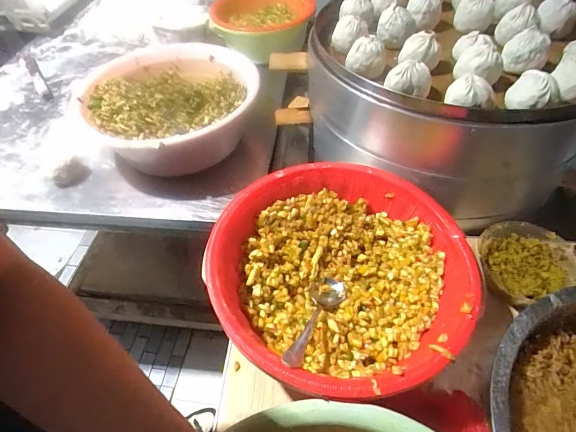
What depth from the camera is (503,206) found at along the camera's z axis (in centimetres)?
59.3

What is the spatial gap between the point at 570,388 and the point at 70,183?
2.668ft

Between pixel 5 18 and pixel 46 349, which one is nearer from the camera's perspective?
pixel 46 349

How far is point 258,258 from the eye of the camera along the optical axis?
0.513 metres

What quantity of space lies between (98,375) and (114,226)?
1.563 ft

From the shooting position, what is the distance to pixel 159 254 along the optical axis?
136.1 cm

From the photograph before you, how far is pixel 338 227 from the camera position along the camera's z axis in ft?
1.846

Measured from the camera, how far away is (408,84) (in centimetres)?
52.2

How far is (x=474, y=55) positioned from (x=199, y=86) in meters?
0.550

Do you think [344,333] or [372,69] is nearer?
[344,333]

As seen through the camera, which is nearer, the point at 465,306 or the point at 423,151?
the point at 465,306

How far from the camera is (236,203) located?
0.515 meters

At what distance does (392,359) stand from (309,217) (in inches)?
8.97

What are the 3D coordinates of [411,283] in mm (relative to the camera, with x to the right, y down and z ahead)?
(168, 92, 507)

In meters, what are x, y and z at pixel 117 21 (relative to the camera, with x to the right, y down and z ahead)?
(-0.530, -0.604, 1.152)

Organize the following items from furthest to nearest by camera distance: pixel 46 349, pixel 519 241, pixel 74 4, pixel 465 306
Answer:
pixel 74 4 > pixel 519 241 > pixel 465 306 > pixel 46 349

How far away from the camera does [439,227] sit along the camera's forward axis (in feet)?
1.663

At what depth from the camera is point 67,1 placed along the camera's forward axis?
1193 mm

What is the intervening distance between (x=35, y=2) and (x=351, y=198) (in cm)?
117.2

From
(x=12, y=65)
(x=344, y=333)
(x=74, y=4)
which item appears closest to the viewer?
(x=344, y=333)

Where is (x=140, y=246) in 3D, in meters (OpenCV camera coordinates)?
(-0.542, 0.111, 1.363)

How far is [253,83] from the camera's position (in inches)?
28.67

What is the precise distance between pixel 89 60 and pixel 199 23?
0.332m
